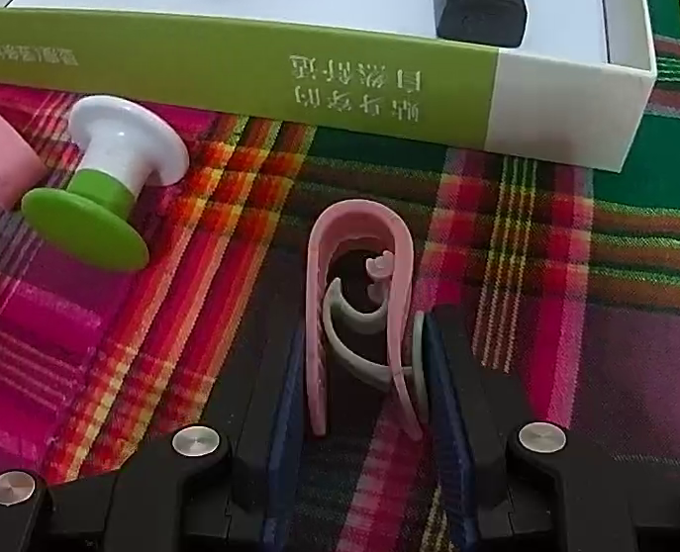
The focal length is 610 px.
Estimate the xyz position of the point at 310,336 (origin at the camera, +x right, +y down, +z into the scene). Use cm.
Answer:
(-0.6, 1.2, 11.9)

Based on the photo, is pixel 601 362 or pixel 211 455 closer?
pixel 211 455

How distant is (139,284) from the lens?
0.145 meters

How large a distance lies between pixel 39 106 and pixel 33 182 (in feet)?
0.149

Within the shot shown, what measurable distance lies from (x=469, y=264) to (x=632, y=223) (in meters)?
0.044

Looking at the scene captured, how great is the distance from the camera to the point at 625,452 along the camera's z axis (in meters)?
0.114

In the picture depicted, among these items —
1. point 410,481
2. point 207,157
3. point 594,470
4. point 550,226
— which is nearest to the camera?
point 594,470

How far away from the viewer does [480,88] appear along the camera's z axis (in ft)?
0.439

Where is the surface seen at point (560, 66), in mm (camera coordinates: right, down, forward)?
(49, -45, 122)

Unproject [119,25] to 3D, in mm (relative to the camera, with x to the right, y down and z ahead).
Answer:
(-60, -65, 146)

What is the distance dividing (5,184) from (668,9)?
0.728 ft

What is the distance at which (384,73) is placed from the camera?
13.8cm

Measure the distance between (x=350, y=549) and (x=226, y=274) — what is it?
70mm

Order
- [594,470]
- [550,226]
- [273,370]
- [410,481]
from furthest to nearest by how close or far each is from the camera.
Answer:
[550,226] → [410,481] → [273,370] → [594,470]

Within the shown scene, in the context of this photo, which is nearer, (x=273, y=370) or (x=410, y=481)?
(x=273, y=370)

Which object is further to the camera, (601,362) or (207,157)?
(207,157)

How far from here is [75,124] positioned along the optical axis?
5.49 inches

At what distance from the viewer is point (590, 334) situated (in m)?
0.127

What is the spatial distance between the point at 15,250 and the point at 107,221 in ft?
0.172

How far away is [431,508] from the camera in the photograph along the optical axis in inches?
4.48

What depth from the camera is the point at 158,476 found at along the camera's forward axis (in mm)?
74

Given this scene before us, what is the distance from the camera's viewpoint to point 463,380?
0.094 m

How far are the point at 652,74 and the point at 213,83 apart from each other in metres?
0.113
